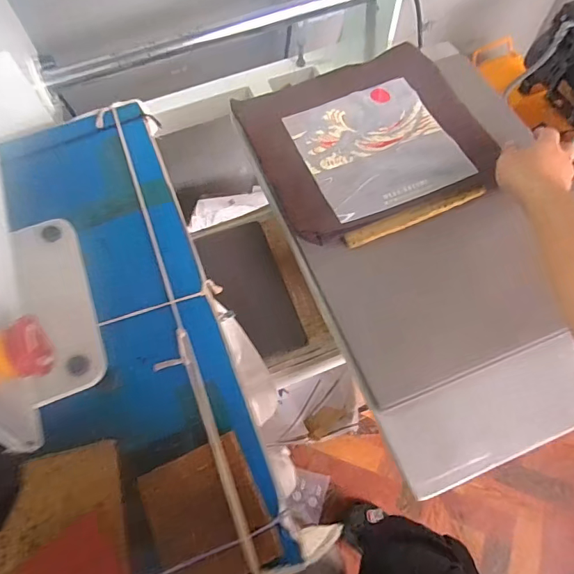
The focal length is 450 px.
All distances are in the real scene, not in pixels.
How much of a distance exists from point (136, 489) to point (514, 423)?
0.40 m

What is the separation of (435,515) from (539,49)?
48.45 inches

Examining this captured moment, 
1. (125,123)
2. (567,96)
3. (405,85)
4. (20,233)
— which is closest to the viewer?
(20,233)

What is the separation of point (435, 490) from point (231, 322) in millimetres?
312

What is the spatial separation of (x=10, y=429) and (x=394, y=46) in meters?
0.79

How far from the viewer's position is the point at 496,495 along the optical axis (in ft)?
4.34

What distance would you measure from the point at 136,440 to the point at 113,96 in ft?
2.51

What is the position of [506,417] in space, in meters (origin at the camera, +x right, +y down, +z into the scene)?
(0.244, 0.145, 0.508)

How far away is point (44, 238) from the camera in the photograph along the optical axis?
0.46 meters

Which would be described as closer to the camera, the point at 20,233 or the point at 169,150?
the point at 20,233

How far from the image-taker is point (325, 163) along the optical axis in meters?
0.62

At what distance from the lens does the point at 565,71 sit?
1005 millimetres

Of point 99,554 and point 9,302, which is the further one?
point 99,554

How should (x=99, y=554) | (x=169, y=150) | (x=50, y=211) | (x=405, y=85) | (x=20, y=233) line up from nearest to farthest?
(x=99, y=554) → (x=20, y=233) → (x=50, y=211) → (x=405, y=85) → (x=169, y=150)

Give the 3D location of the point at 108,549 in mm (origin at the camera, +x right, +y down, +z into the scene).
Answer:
(-155, 228, 392)

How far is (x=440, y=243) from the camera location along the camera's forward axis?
593 millimetres

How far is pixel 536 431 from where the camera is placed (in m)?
0.50

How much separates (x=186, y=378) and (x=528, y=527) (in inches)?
50.32

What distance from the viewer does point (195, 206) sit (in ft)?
4.11

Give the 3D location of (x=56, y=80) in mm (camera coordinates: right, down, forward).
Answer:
(-353, -317, 672)

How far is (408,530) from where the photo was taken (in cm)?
66.3

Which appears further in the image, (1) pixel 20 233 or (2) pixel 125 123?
(2) pixel 125 123

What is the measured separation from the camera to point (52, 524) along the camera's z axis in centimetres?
39.9
